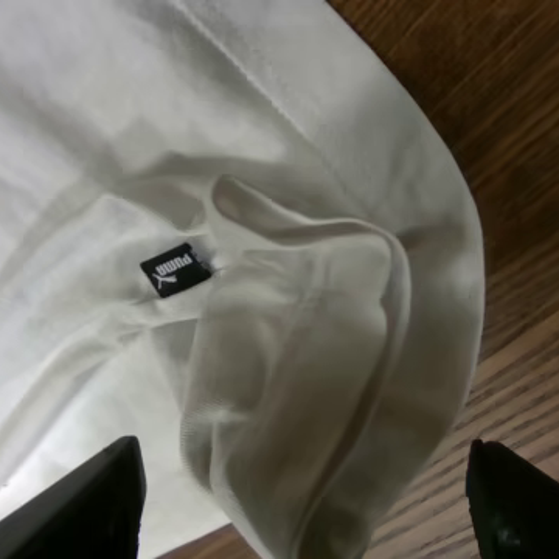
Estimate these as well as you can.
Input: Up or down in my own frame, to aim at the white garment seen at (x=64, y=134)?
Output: Up.
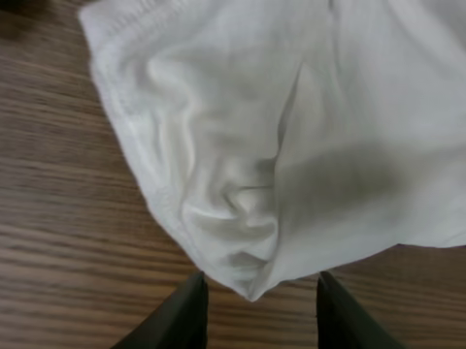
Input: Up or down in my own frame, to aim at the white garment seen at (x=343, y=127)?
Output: Up.
